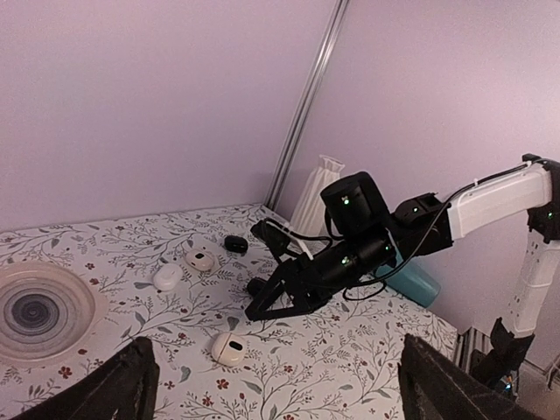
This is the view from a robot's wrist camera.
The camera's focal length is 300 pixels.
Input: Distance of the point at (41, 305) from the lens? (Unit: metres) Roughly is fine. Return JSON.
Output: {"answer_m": 0.30}
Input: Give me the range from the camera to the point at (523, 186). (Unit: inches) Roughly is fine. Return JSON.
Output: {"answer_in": 12}
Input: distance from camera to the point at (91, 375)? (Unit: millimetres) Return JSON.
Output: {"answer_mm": 64}
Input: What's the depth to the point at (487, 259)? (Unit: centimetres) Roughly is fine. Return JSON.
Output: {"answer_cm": 62}
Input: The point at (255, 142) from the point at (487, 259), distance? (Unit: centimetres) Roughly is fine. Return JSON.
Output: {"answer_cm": 71}
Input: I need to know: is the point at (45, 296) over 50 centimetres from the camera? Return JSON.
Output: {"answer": false}
